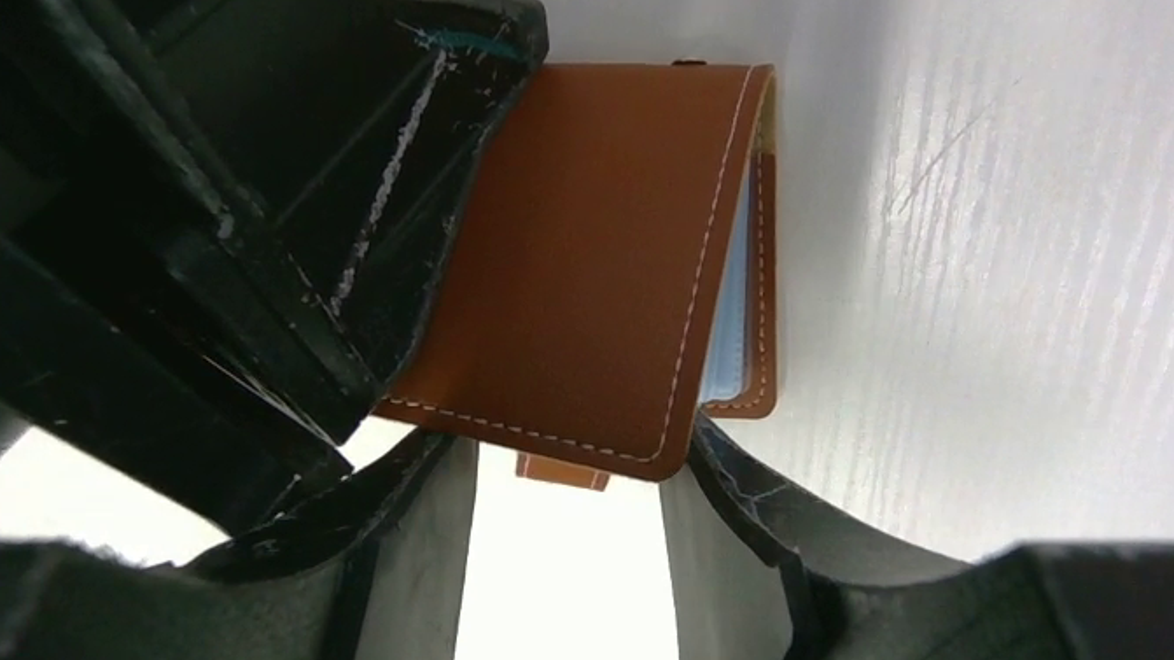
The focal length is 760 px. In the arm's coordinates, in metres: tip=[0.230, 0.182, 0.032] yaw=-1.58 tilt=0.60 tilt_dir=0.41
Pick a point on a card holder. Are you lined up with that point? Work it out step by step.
Card holder: at (562, 356)
Going straight down, the gripper lands at: (598, 354)
Error right in the picture: about 0.009 m (measured parallel to the ground, though from here the point appears left of the landing spot)
Error up in the picture: about 0.023 m
Picture right, in the arm's axes = (cos(yaw), sin(yaw)) = (cos(-1.58), sin(-1.58)) = (-0.009, -1.000)
Picture up, in the arm's axes = (-sin(yaw), cos(yaw)) = (1.000, -0.009)
Move = error right * picture right + error up * picture up = 0.009 * (-0.009, -1.000) + 0.023 * (1.000, -0.009) = (0.023, -0.009) m
Goal = tip + move = (0.230, 0.182) + (0.023, -0.009) = (0.253, 0.173) m
Distance to move = sqrt(0.023^2 + (-0.009)^2) = 0.025 m
Lined up (within 0.02 m)? 0.025 >= 0.02, so no
